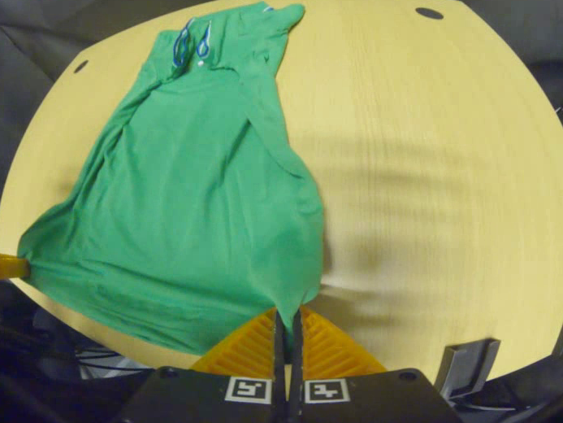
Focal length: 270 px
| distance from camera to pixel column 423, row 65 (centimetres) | 24.3 |
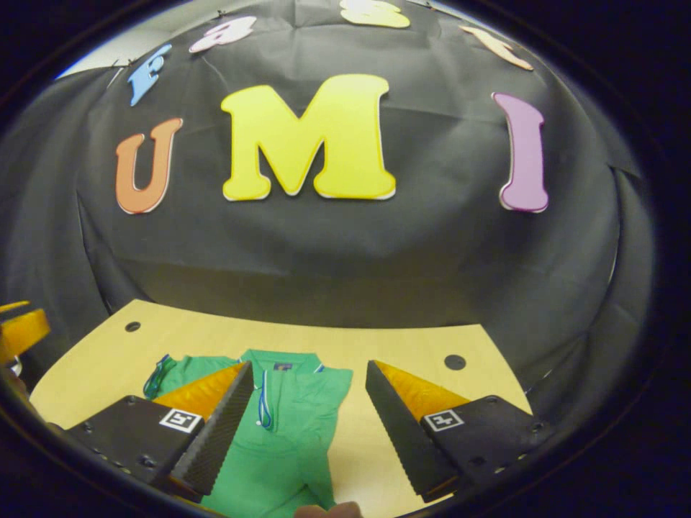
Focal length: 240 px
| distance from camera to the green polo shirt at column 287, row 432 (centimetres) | 25.0 |
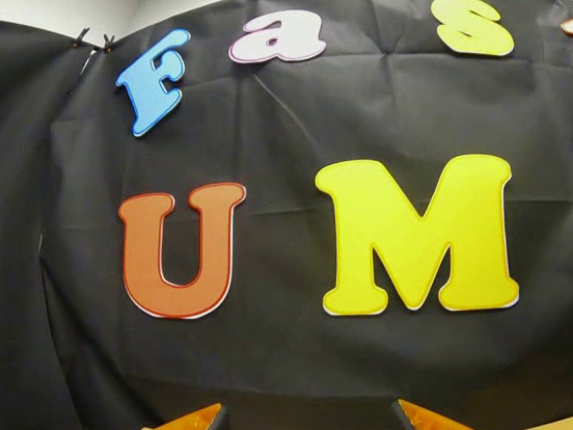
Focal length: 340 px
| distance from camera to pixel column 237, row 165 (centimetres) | 63.2 |
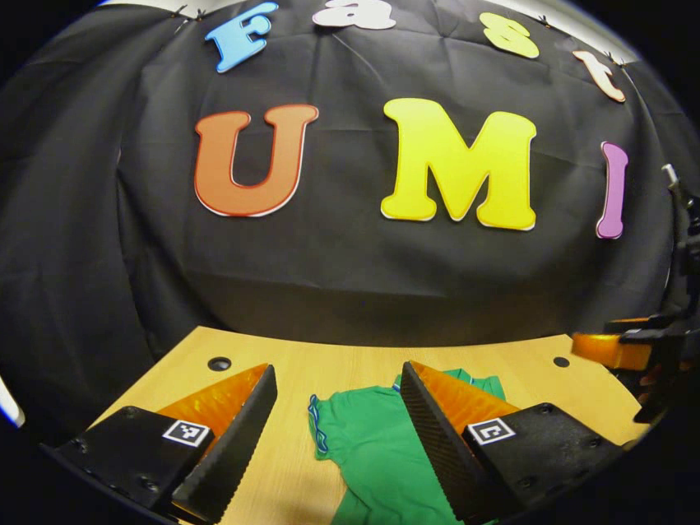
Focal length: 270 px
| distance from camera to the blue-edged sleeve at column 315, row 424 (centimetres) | 33.6 |
